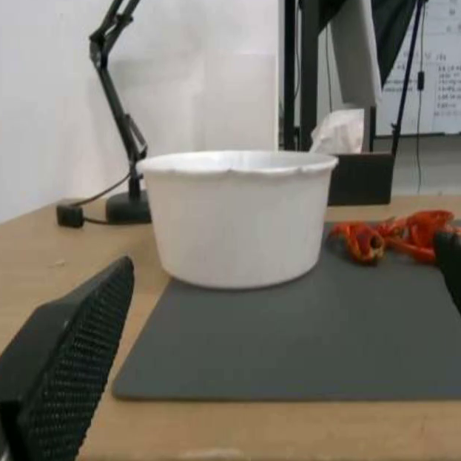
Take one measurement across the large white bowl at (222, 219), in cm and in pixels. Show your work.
Actual size ≈ 17.1 cm
Edge pixels: (152, 219), (323, 219)
Apparent size = 323 − 152 = 171 px
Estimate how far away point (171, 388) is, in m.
0.215
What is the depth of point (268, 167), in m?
0.491
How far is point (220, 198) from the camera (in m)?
0.308
